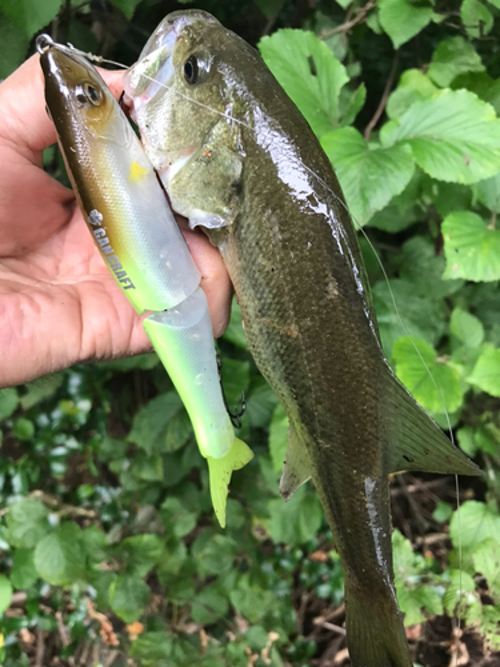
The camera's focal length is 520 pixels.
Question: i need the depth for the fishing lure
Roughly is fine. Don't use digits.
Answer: Seventeen centimetres.

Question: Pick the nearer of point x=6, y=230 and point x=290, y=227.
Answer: Point x=290, y=227.

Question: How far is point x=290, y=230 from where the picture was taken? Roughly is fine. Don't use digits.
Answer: Eighteen centimetres.

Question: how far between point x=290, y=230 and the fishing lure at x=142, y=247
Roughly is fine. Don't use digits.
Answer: Five centimetres.

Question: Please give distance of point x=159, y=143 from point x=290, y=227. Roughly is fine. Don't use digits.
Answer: Six centimetres.

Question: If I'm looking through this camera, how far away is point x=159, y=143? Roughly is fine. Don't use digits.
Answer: Nineteen centimetres.

